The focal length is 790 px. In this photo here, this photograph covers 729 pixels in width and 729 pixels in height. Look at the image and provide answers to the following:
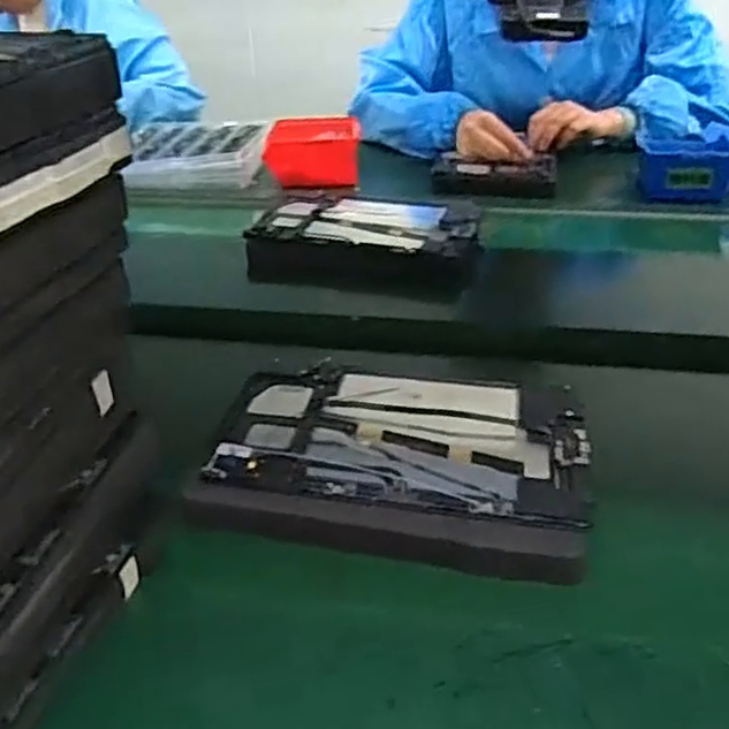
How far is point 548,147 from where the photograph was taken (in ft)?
3.482

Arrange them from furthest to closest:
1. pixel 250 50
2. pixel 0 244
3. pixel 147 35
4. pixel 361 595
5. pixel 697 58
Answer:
pixel 250 50 > pixel 147 35 > pixel 697 58 > pixel 361 595 > pixel 0 244

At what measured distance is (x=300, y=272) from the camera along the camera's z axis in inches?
33.12

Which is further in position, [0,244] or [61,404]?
[61,404]

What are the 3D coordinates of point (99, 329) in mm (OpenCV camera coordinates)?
(-130, -17, 382)

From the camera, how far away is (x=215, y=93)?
85.12 inches

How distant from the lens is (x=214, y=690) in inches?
15.30

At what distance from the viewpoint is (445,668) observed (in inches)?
15.62

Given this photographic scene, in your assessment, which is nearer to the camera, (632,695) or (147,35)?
(632,695)

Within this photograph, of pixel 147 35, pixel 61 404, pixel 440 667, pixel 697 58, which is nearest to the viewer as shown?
pixel 61 404

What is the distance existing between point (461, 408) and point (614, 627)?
0.188 m

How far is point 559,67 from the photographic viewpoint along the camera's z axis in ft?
3.750

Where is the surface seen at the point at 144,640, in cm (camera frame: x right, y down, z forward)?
(-11.3, 14.1, 40.4)

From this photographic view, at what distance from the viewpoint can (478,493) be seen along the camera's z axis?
19.26 inches

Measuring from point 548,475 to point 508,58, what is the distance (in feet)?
2.729

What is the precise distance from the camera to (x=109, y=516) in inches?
16.48

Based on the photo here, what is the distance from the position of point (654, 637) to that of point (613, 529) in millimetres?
77

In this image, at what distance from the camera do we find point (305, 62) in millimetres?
2090

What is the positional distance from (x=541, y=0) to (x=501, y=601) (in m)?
0.745

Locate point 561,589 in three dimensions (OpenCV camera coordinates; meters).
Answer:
(0.107, 0.123, 0.446)

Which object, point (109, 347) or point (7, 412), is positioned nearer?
point (7, 412)

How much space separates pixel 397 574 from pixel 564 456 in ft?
0.466

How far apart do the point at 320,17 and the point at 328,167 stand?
1153 millimetres
